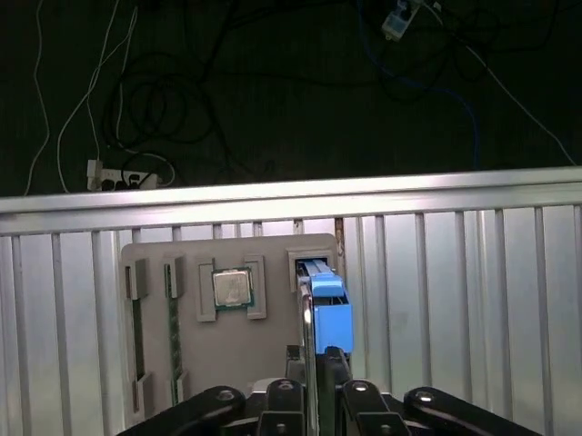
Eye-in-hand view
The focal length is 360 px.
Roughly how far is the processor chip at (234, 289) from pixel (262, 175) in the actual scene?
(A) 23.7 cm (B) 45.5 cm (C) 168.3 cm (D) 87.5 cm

(D) 87.5 cm

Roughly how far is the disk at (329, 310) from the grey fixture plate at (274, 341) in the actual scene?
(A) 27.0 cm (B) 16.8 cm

(B) 16.8 cm

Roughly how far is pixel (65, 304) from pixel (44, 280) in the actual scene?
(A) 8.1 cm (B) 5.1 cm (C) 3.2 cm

(C) 3.2 cm

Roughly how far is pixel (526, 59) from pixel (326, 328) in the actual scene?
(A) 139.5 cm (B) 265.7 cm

(A) 139.5 cm

